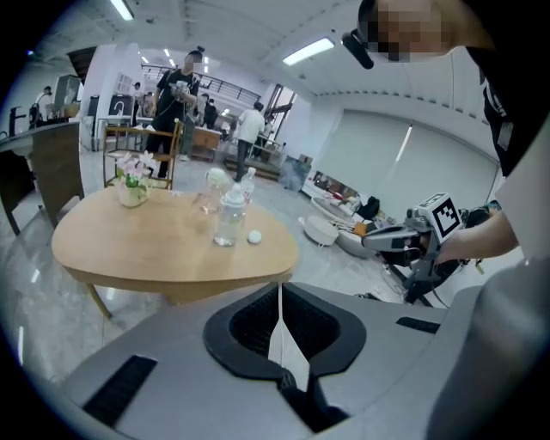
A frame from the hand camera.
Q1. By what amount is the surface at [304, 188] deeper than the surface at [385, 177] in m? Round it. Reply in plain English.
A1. Just about 1.4 metres.

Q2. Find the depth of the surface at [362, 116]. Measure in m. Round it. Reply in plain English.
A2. It's 2.2 metres away.

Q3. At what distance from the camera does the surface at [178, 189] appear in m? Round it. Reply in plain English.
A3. The camera is 1.3 metres from the surface at [178, 189].

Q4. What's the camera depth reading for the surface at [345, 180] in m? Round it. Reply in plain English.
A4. About 2.7 metres.

